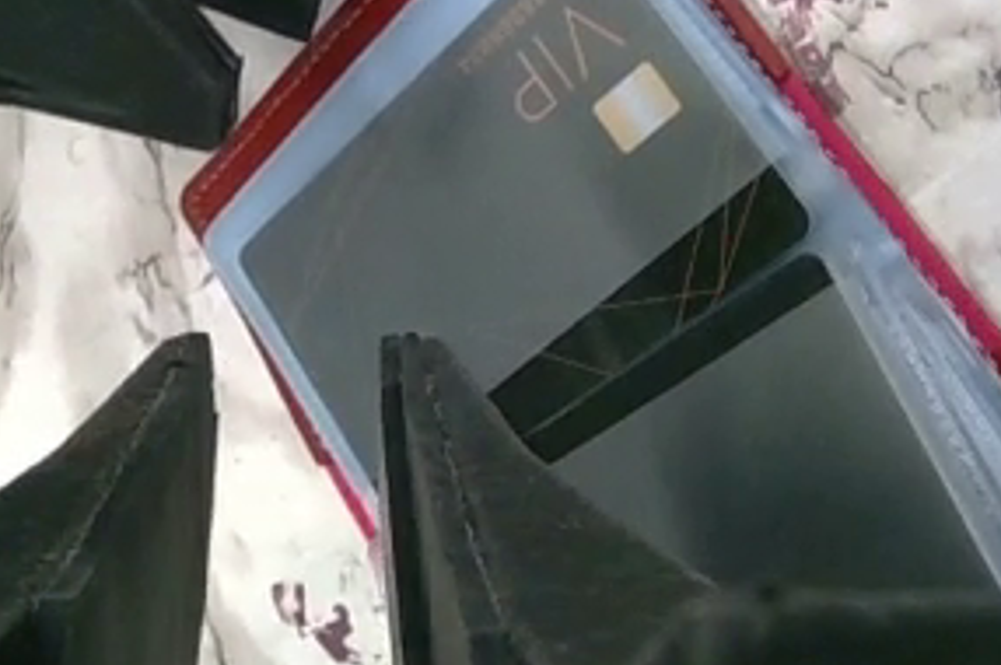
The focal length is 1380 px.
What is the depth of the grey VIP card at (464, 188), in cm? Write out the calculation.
Actual span ~ 4.4 cm
Endpoints: (396, 102), (572, 324)
Span in pixels = sqrt((572 - 396)**2 + (324 - 102)**2) = 283 px
Depth = focal length * actual span / span in pixels = 1380 * 4.4 / 283 = 21.5 cm
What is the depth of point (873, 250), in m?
0.17
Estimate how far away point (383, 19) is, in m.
0.22
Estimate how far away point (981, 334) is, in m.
0.17
